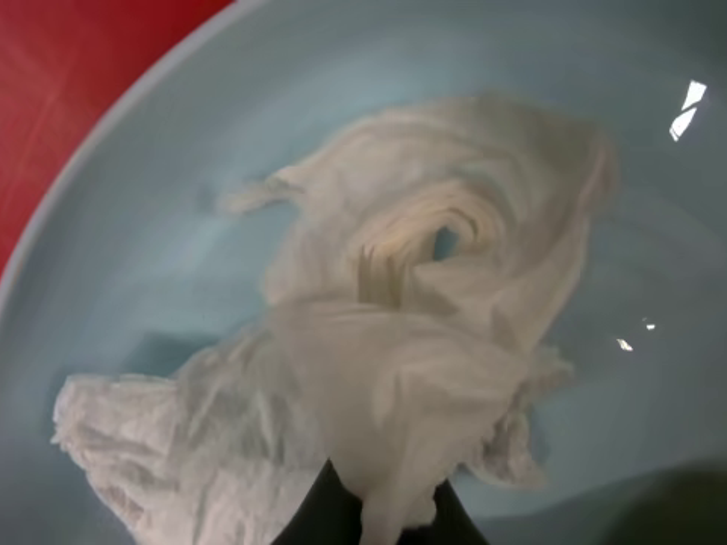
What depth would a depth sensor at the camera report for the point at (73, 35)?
7.3 cm
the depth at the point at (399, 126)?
7.8 cm
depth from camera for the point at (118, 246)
8.2 cm
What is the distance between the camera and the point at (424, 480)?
6.9 cm
